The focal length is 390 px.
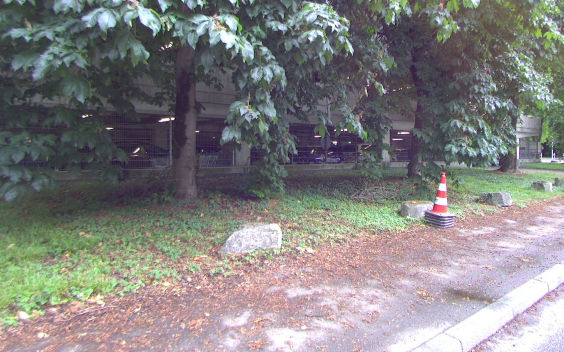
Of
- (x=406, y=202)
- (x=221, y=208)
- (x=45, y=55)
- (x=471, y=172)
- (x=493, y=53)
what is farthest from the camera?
(x=471, y=172)

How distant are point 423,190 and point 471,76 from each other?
9.01 feet

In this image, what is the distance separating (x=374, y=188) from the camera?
10251 mm

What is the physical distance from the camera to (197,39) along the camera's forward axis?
3.21 meters

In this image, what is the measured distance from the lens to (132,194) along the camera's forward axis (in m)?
7.33

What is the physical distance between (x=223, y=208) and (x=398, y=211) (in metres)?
3.26

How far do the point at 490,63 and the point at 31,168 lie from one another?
8.97 m

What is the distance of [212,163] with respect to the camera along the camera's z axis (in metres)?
12.6

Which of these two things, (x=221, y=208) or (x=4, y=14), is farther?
(x=221, y=208)

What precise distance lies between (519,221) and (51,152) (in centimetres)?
804

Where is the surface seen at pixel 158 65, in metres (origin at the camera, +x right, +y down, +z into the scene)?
(-1.42, -1.23, 4.39)

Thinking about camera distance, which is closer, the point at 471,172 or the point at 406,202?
the point at 406,202

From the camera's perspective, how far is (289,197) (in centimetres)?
824

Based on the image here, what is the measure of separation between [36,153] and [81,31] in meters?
1.87

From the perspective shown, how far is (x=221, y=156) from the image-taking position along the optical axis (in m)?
12.9

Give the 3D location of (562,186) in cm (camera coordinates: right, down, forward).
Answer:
(974, 36, 1322)

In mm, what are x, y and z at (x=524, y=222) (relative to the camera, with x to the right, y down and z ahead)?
(4687, 862, 7419)

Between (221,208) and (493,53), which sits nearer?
(221,208)

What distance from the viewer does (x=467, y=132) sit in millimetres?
8393

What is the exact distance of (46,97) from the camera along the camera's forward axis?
31.5 feet

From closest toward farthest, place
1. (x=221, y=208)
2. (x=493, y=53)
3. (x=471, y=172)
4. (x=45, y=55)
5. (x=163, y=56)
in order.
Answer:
(x=45, y=55), (x=163, y=56), (x=221, y=208), (x=493, y=53), (x=471, y=172)

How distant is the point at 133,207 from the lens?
6442 millimetres

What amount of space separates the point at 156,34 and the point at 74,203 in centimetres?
458
